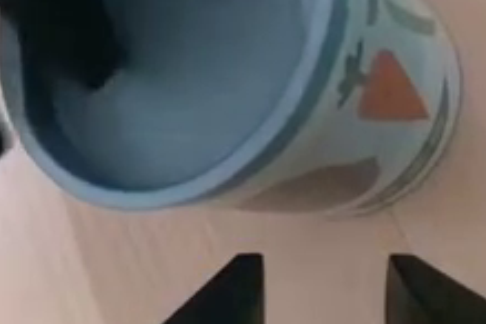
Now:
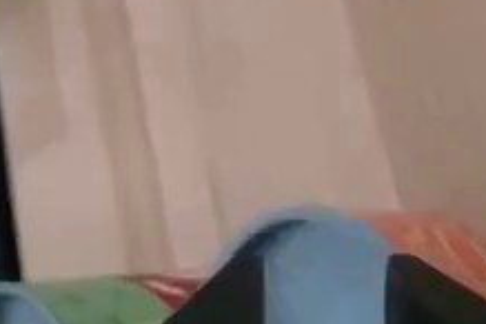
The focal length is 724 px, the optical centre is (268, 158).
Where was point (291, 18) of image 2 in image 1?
[22, 244]
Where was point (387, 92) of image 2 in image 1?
[116, 320]
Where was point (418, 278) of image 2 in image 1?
on the gripper
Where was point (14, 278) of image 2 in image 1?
out of view
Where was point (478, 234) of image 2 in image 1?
out of view
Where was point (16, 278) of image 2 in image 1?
out of view
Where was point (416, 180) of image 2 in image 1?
out of view
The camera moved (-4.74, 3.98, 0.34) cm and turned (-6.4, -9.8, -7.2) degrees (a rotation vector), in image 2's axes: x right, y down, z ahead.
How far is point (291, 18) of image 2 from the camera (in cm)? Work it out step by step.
Match in image 1: (22, 244)
Lens distortion: small
Corrected for the turn = (22, 244) rotated by (6.4, 9.8, 7.2) degrees = (151, 138)
Disparity in x = 151 − 291 = -140 px
Pixels from centre = 151 − 268 = -117 px
Depth = (focal length × move right − pixels from centre × move ahead) / disparity = (724 × (-4.74) − (-117) × 0.34) / (-140) = (-3431.76 − (-39.78)) / (-140) = -3391.98 / (-140) = 24.2 cm
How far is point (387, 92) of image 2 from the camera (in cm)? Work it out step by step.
Match in image 1: (116, 320)
Lens distortion: small
Corrected for the turn = (116, 320) rotated by (6.4, 9.8, 7.2) degrees = (230, 222)
Disparity in x = 230 − 387 = -157 px
Pixels from centre = 230 − 268 = -38 px
Depth = (focal length × move right − pixels from centre × move ahead) / disparity = (724 × (-4.74) − (-38) × 0.34) / (-157) = (-3431.76 − (-12.92)) / (-157) = -3418.84 / (-157) = 21.8 cm
